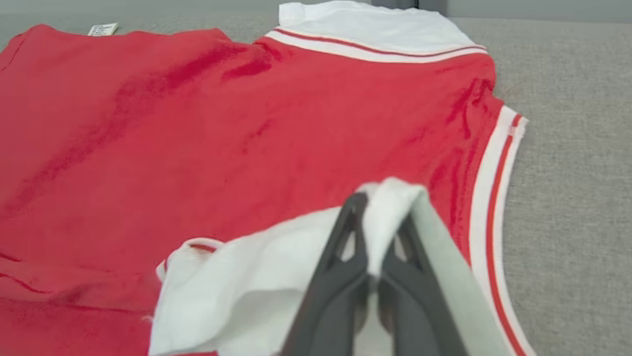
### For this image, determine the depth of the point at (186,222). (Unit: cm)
24.2 centimeters or so.

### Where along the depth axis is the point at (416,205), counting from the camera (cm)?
Estimated at 8.8 centimeters.

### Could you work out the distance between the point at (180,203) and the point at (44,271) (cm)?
It comes to 7.8 centimeters.

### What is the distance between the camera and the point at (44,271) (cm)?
24.6 centimeters or so.

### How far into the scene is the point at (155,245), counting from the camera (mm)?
Roughly 240 millimeters.

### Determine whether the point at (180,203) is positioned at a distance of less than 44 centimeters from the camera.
Yes

